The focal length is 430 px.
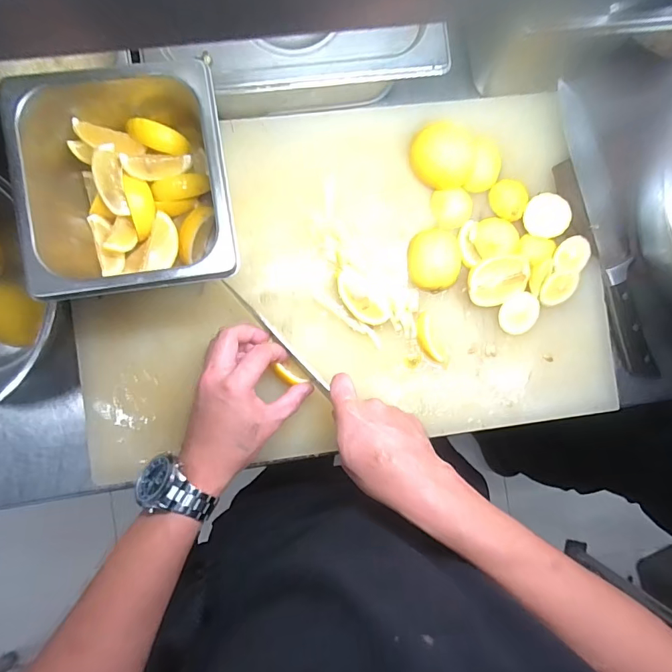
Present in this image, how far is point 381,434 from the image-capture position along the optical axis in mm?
358

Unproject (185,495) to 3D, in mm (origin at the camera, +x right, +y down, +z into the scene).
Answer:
(-121, 128, 345)

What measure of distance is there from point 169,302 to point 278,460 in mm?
200

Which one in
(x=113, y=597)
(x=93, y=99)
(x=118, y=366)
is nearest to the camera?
(x=113, y=597)

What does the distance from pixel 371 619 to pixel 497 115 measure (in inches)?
18.72

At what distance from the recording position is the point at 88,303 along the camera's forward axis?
16.71 inches

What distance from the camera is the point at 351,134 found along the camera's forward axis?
44.0 centimetres

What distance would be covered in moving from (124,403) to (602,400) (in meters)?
0.496

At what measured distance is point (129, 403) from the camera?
1.401 ft

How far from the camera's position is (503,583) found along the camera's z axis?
297 millimetres

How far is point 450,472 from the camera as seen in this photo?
339 millimetres

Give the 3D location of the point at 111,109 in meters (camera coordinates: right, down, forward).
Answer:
(-0.192, -0.193, 0.367)

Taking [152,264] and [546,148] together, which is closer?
[152,264]

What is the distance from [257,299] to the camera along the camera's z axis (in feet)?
1.430

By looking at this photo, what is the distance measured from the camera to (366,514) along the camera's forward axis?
1.220 ft

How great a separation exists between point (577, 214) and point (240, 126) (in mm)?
360

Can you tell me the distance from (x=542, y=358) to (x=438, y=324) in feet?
0.391

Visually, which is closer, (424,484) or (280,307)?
(424,484)

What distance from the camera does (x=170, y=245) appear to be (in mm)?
396

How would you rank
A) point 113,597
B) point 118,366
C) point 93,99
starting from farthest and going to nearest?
1. point 118,366
2. point 93,99
3. point 113,597

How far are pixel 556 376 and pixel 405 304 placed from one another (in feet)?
0.593

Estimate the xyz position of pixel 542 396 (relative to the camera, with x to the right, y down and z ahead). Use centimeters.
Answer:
(21.8, 6.4, 45.5)

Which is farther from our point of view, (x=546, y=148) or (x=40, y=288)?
(x=546, y=148)
